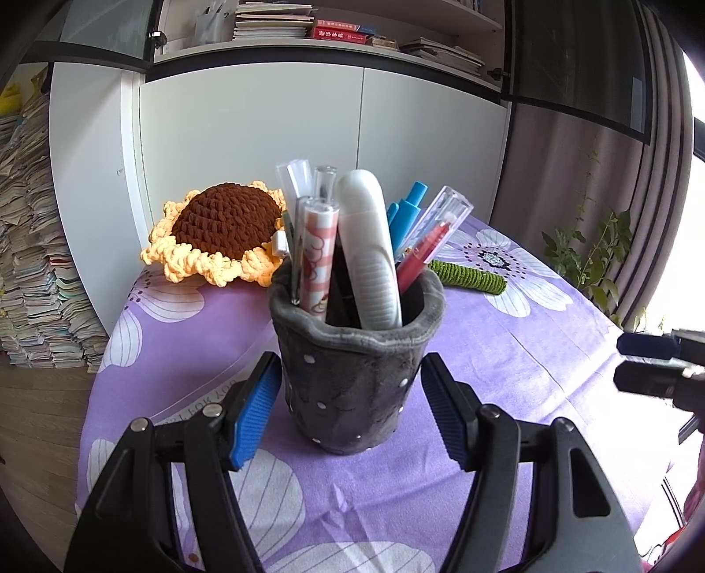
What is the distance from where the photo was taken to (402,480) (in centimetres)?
12.2

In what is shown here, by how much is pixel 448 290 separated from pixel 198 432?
0.272 meters

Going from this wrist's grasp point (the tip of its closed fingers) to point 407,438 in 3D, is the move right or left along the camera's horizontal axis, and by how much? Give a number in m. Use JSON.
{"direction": "right", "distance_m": 0.033}

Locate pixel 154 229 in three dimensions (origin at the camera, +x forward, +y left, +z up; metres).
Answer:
(0.250, 0.235, 0.069)

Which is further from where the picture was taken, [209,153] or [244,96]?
[209,153]

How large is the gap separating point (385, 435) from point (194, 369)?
14.5 cm

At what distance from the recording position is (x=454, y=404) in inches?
3.13

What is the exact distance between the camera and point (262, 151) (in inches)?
20.73

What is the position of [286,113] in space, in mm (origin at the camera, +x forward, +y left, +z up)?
(494, 150, 384)

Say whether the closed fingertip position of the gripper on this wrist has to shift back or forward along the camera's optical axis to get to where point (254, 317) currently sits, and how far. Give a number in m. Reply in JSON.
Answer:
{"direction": "forward", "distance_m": 0.098}

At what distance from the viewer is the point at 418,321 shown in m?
0.091

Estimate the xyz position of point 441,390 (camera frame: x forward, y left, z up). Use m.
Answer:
(0.090, -0.032, -0.037)

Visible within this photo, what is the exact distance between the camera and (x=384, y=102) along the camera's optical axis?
0.547m

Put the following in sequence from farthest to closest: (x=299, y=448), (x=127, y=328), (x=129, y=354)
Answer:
(x=127, y=328), (x=129, y=354), (x=299, y=448)

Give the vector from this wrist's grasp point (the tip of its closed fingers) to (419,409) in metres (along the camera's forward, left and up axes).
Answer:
(0.033, -0.044, -0.046)

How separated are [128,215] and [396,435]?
0.635m

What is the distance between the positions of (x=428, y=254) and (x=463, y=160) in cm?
78.3

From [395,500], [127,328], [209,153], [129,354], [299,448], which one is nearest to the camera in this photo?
[395,500]

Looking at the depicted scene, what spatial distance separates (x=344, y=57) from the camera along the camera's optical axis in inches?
18.37

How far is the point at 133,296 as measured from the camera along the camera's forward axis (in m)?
0.226

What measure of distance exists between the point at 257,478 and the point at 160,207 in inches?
24.81

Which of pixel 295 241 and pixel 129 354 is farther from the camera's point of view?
pixel 129 354

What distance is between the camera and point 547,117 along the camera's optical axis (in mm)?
572

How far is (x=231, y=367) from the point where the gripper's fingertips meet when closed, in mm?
105

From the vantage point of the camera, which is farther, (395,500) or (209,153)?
(209,153)

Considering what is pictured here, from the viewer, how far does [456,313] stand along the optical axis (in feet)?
0.827

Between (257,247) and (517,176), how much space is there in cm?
91.7
